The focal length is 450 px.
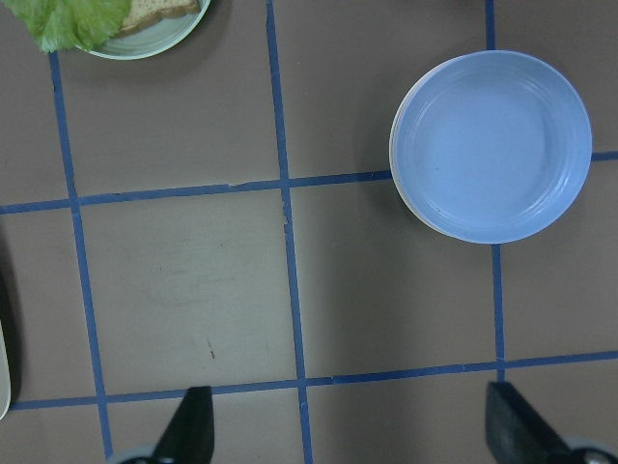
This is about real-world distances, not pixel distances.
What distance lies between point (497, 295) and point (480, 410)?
0.144 meters

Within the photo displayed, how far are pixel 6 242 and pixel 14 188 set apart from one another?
6.3cm

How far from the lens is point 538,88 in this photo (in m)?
0.485

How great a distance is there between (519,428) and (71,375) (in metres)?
0.548

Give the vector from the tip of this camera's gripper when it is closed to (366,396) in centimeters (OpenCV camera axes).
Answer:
(5.4, 14.0, 38.3)

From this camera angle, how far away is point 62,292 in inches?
20.55

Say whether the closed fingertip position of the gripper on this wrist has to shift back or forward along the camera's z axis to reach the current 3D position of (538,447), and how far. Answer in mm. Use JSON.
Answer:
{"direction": "back", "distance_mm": 48}

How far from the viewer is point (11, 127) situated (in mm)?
500

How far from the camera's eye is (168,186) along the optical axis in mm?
510

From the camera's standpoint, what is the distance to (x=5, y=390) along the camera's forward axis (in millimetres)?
509

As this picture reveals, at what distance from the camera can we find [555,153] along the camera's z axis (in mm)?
496

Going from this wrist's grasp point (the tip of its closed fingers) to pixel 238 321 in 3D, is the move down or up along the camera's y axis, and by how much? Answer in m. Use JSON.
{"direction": "down", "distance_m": 0.046}

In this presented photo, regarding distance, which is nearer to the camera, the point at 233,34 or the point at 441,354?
the point at 233,34

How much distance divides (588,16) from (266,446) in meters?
0.623

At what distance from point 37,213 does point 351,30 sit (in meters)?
0.410

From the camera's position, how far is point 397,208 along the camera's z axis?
20.40 inches

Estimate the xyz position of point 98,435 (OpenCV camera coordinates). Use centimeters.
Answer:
(-25.8, 24.5, 54.2)

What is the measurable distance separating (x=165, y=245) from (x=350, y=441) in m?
0.325

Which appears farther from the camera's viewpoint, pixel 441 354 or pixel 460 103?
pixel 441 354

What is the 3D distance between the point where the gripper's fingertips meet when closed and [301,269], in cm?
36.5

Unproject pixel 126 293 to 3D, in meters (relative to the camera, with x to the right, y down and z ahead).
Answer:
(-0.217, 0.070, 0.523)

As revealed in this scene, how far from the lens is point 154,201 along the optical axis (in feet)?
1.678

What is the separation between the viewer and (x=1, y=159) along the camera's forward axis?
1.654 feet

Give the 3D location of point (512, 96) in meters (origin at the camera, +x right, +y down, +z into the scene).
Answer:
(0.222, -0.152, 0.495)
